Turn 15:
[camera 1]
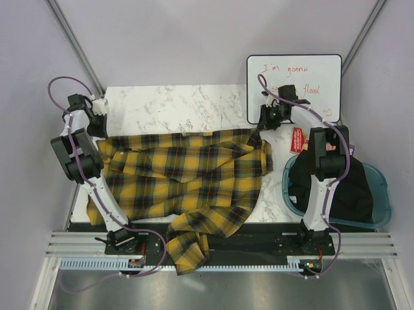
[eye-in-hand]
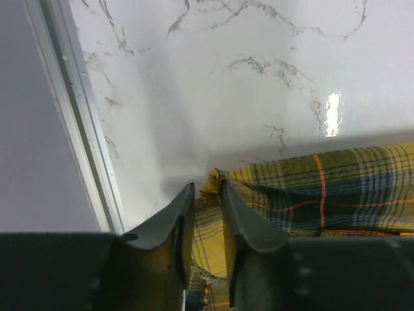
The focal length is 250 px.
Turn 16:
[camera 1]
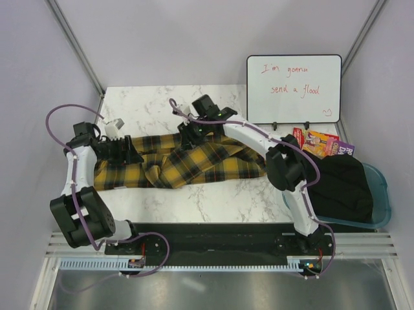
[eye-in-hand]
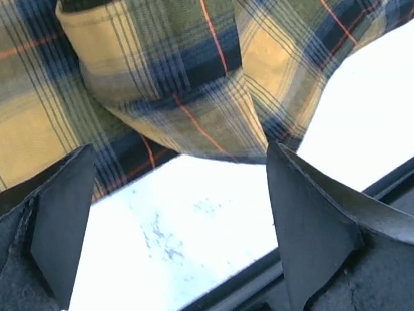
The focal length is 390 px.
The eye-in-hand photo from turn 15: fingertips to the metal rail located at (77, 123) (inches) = 5
